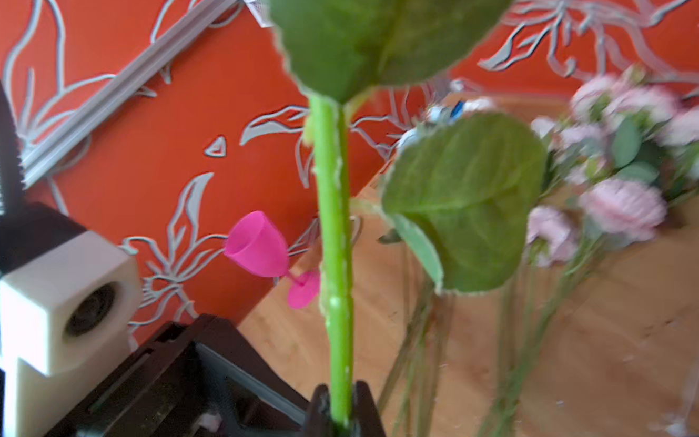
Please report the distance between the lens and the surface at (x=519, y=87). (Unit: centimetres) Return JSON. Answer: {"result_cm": 70.6}
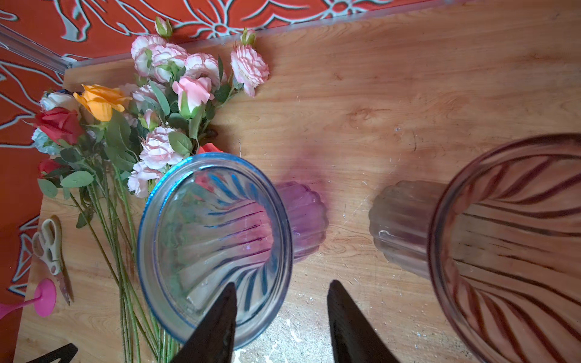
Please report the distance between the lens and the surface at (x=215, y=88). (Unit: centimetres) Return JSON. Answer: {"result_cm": 35.5}
